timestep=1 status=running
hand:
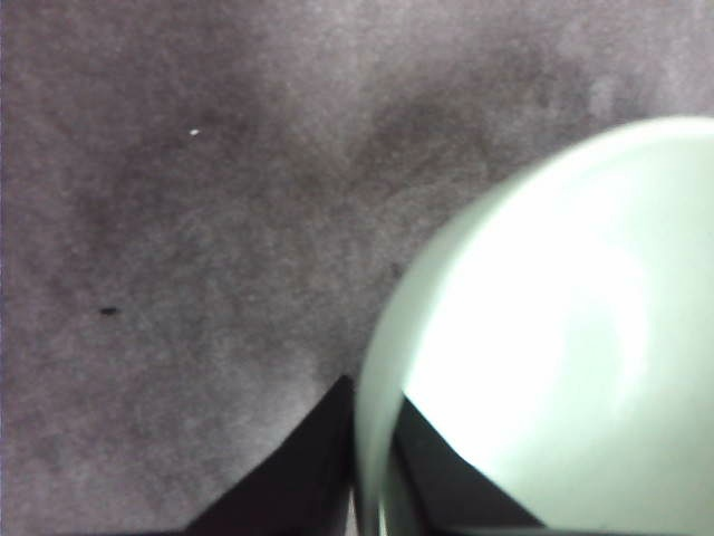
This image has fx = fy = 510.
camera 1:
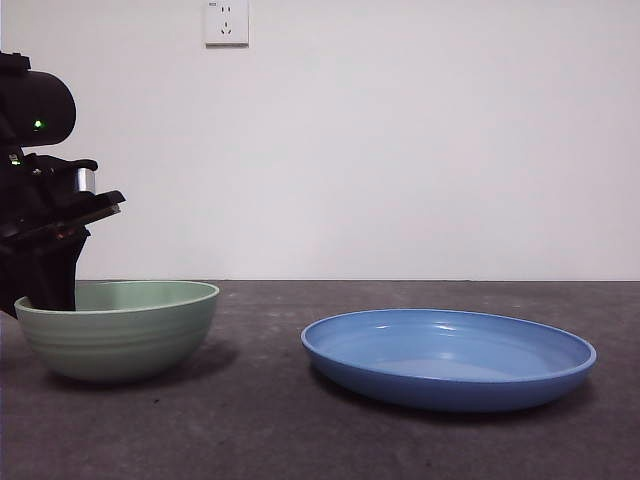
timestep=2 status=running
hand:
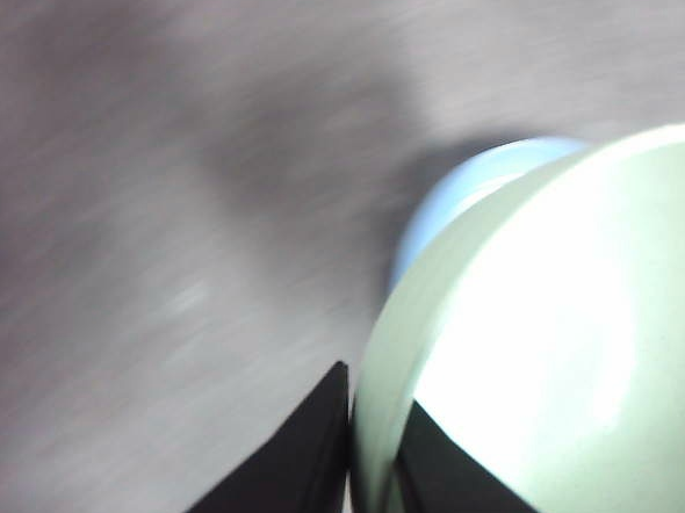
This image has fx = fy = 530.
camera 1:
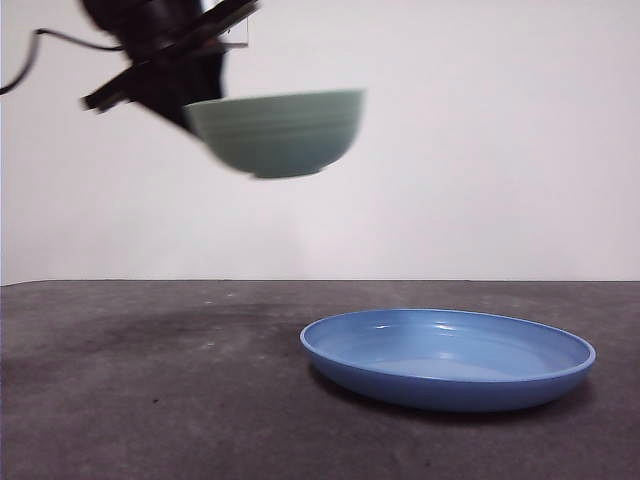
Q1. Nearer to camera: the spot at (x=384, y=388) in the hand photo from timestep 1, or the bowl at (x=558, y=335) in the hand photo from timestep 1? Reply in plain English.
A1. Of the two, the spot at (x=384, y=388) in the hand photo from timestep 1 and the bowl at (x=558, y=335) in the hand photo from timestep 1, the one nearest the camera is the spot at (x=384, y=388) in the hand photo from timestep 1.

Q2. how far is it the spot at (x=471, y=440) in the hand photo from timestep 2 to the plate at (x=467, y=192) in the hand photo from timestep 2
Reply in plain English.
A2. The distance from the spot at (x=471, y=440) in the hand photo from timestep 2 to the plate at (x=467, y=192) in the hand photo from timestep 2 is 20.1 centimetres.

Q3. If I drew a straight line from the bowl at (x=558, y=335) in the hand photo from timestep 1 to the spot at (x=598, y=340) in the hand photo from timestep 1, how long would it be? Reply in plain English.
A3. As the crow flies, the bowl at (x=558, y=335) in the hand photo from timestep 1 to the spot at (x=598, y=340) in the hand photo from timestep 1 is 1.3 centimetres.

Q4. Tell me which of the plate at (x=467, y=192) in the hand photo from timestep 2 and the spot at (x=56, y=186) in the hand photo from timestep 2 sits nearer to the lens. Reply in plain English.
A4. Between the plate at (x=467, y=192) in the hand photo from timestep 2 and the spot at (x=56, y=186) in the hand photo from timestep 2, the one that comes first in depth is the spot at (x=56, y=186) in the hand photo from timestep 2.

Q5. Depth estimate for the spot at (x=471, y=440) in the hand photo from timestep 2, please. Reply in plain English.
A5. From where the picture was taken, the spot at (x=471, y=440) in the hand photo from timestep 2 is about 14.5 centimetres away.

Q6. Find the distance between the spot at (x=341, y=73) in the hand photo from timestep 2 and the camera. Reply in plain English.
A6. In camera coordinates, the spot at (x=341, y=73) in the hand photo from timestep 2 has a depth of 31.4 centimetres.

